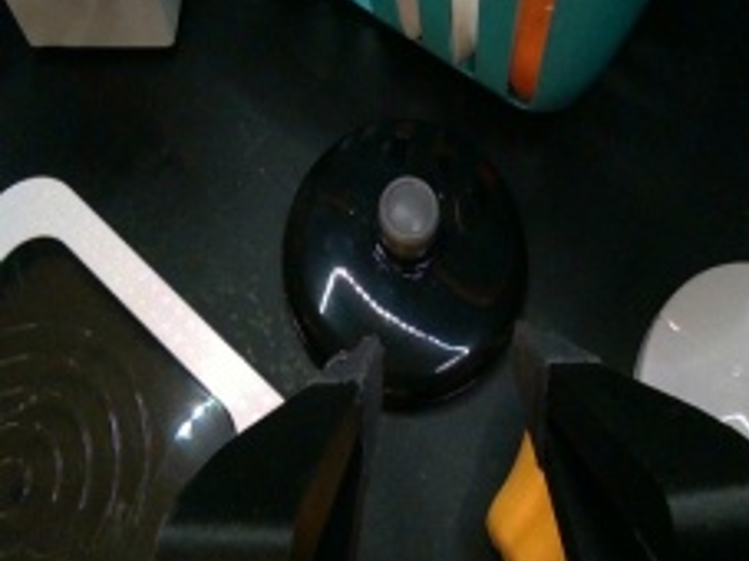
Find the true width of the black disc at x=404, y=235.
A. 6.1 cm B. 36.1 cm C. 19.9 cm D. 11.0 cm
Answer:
D
